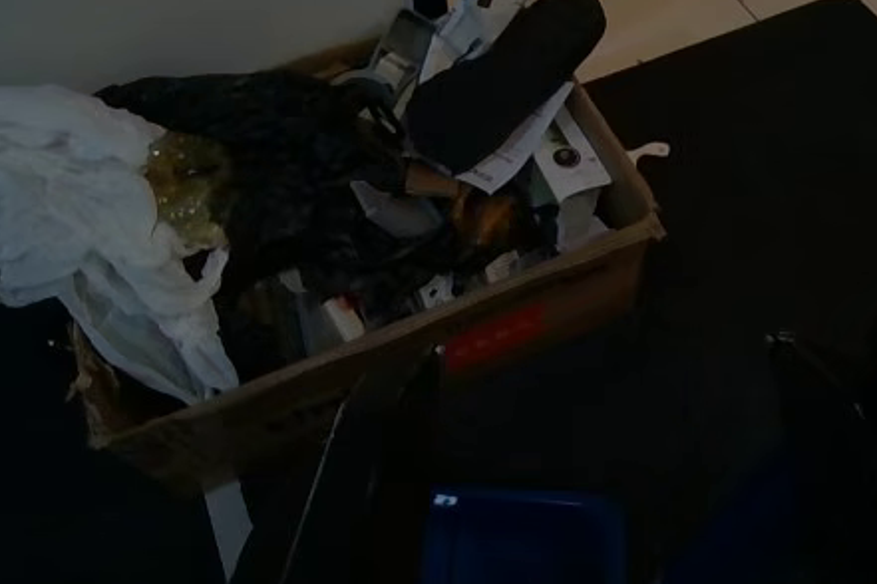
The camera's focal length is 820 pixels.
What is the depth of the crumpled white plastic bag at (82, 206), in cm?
57.6
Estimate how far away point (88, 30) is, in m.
0.601
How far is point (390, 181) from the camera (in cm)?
63.8
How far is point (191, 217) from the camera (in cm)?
56.4
